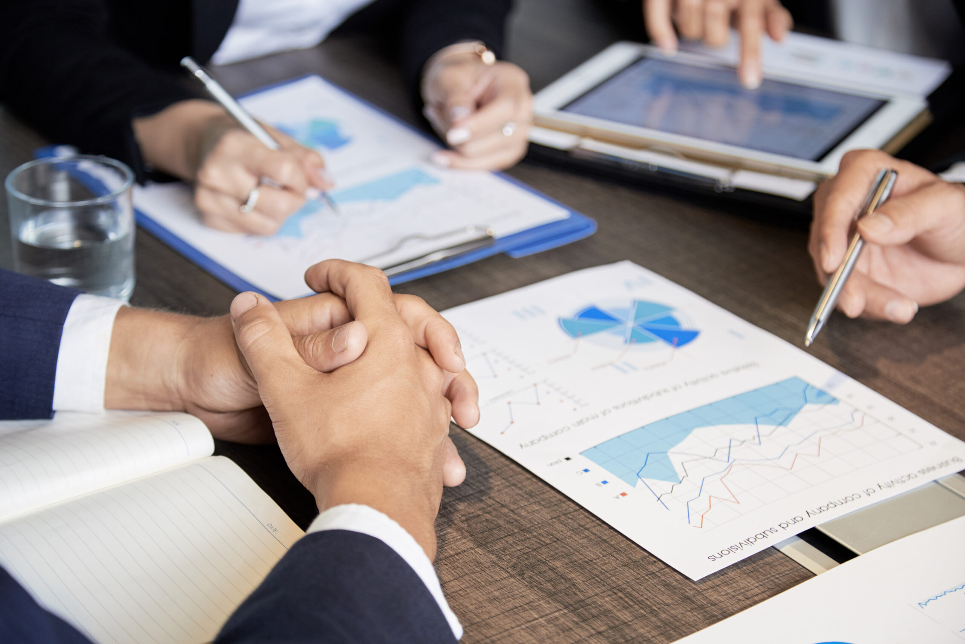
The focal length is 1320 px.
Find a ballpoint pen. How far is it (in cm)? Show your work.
Location: (850, 255)
Opposite edges: (806, 346), (891, 170)
Size in pixels = √((891 - 806)² + (346 - 170)²) = 195 px
True size ≈ 11.6 cm
Distance = focal length · true size / size in pixels = 1320 · 11.6 / 195 = 78.5 cm
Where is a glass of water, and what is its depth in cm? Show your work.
Location: (74, 222)
Opposite edges: (36, 160), (124, 299)
Size in pixels = √((124 - 36)² + (299 - 160)²) = 165 px
True size ≈ 9.9 cm
Distance = focal length · true size / size in pixels = 1320 · 9.9 / 165 = 79.2 cm
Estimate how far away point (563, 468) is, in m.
0.689
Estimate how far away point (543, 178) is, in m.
0.964
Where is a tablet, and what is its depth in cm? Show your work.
Location: (720, 112)
Opposite edges: (538, 95), (908, 129)
Size in pixels = √((908 - 538)² + (129 - 95)²) = 372 px
True size ≈ 28.3 cm
Distance = focal length · true size / size in pixels = 1320 · 28.3 / 372 = 100.4 cm
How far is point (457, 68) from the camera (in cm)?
102.4
